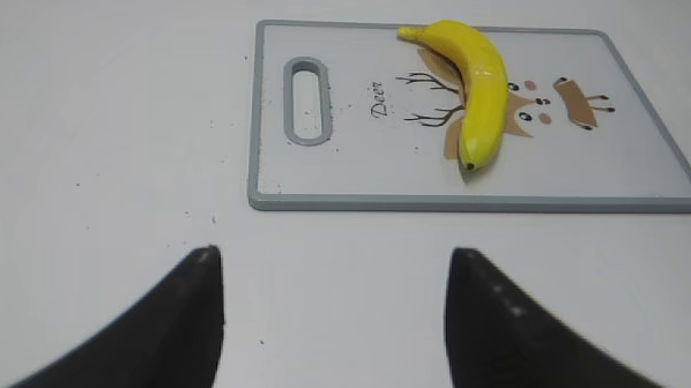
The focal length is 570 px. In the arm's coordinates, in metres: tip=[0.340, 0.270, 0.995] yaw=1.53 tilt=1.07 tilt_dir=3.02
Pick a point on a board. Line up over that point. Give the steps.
Board: at (645, 166)
Where the gripper would land: below the picture
Gap right in the picture ≈ 0.294 m
Gap up in the picture ≈ 0.238 m
Picture right, in the arm's axes = (cos(yaw), sin(yaw)) = (cos(1.53), sin(1.53)) = (0.041, 0.999)
Picture up, in the arm's axes = (-sin(yaw), cos(yaw)) = (-0.999, 0.041)
Move = gap right * picture right + gap up * picture up = 0.294 * (0.041, 0.999) + 0.238 * (-0.999, 0.041) = (-0.226, 0.303) m
Goal = tip + move = (0.340, 0.270) + (-0.226, 0.303) = (0.114, 0.573) m
Length of the move = sqrt((-0.226)^2 + 0.303^2) = 0.378 m
Lined up before moving (within 0.02 m)? 0.378 >= 0.02, so no
